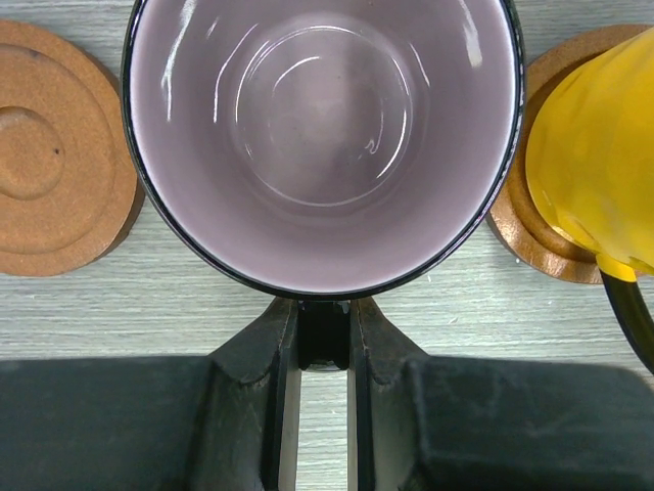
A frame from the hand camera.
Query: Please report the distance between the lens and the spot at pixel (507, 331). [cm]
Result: 19.8 cm
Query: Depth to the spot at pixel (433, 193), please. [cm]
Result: 10.1 cm
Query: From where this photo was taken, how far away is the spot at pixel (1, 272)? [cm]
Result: 18.3 cm
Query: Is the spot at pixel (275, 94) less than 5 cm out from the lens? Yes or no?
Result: No
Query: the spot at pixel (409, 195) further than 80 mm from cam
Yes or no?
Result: Yes
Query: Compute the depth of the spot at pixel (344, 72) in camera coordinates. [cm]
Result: 12.0 cm
